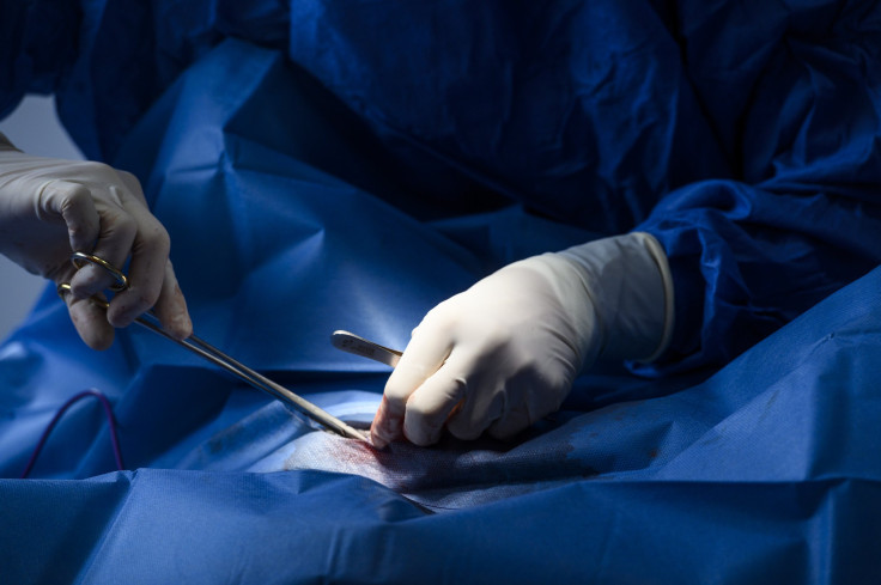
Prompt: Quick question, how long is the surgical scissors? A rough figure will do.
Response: Somewhere around 20 centimeters.

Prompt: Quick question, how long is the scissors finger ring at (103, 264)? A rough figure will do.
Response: Somewhere around 3 centimeters.

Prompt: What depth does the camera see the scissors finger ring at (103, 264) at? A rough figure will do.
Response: Looks like 56 centimeters.

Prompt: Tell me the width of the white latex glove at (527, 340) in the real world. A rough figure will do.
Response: Best guess: 8 centimeters.

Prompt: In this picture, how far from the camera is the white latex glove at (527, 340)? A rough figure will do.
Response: 60 centimeters, roughly.

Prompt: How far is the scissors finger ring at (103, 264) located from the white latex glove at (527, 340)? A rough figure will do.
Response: 24 centimeters or so.

